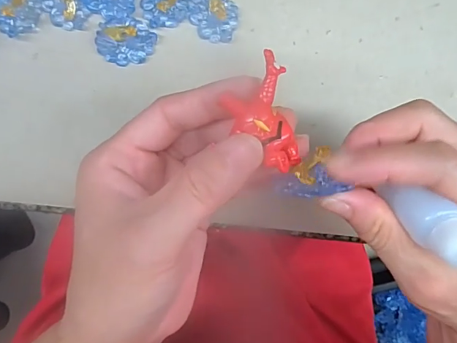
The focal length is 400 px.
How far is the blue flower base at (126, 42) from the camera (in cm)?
26.7
